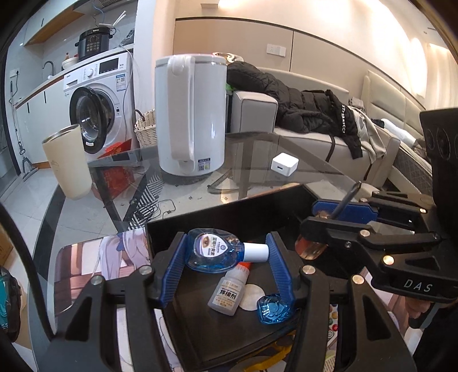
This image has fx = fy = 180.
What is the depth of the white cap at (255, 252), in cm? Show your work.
Real size ≈ 1.2 cm
Opposite edges: (255, 262), (256, 243)
Size in the image = sqrt((256 - 255)^2 + (262 - 243)^2) = 19 px
Depth = focal length * real size / size in the image = 180 * 1.2 / 19 = 11.4 cm
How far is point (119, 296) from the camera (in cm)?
5.7
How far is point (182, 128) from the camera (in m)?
0.22
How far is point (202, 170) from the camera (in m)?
0.33
